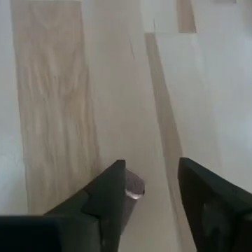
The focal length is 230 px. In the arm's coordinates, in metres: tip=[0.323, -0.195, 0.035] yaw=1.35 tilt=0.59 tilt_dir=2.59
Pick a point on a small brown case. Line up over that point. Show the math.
Small brown case: at (134, 185)
Going straight down, the gripper lands at: (135, 169)
Error right in the picture: about -0.002 m
Error up in the picture: about -0.010 m
Picture right, in the arm's axes = (cos(yaw), sin(yaw)) = (cos(1.35), sin(1.35)) = (0.219, 0.976)
Picture up, in the arm's axes = (-sin(yaw), cos(yaw)) = (-0.976, 0.219)
Move = error right * picture right + error up * picture up = -0.002 * (0.219, 0.976) + (-0.010) * (-0.976, 0.219) = (0.009, -0.004) m
Goal = tip + move = (0.323, -0.195) + (0.009, -0.004) = (0.332, -0.199) m
Distance to move = sqrt(0.009^2 + (-0.004)^2) = 0.010 m
Already lined up (within 0.02 m)? 0.010 < 0.02, so yes
